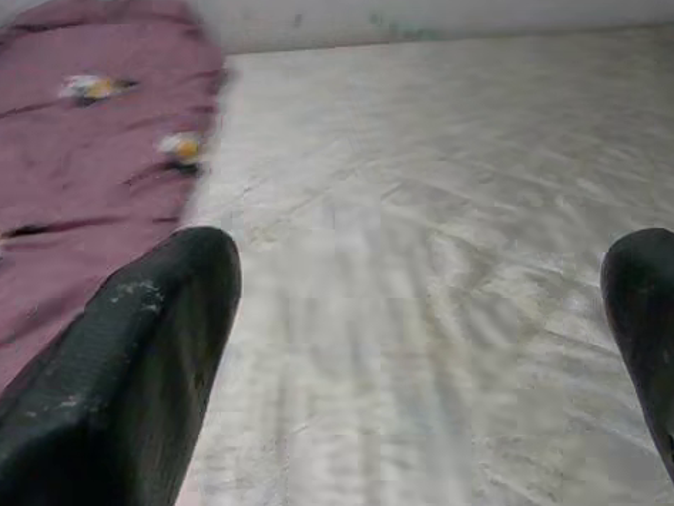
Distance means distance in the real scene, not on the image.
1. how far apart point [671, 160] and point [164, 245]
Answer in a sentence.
The straight-line distance between point [671, 160] and point [164, 245] is 938 millimetres.
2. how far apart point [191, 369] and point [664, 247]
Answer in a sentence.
The straight-line distance between point [191, 369] and point [664, 247] is 73 millimetres.
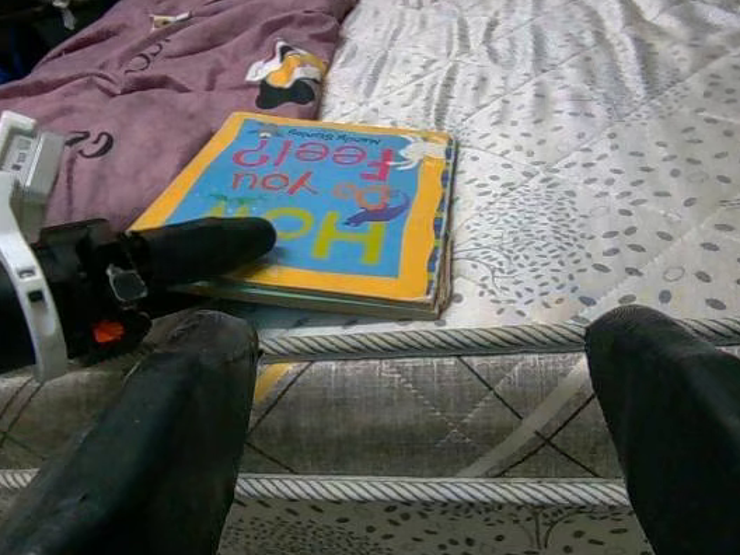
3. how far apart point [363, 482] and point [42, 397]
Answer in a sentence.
The straight-line distance between point [363, 482] and point [42, 397] is 177 millimetres.
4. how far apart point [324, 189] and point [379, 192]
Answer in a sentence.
The straight-line distance between point [324, 189] and point [379, 192] is 34 millimetres.
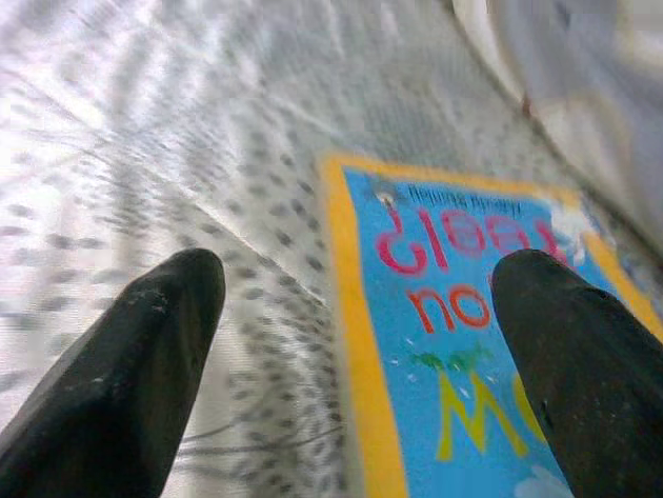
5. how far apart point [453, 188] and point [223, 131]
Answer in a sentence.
The straight-line distance between point [453, 188] and point [223, 131] is 123 millimetres.
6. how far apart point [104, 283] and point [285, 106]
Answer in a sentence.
The straight-line distance between point [104, 283] and point [285, 106] is 143 millimetres.
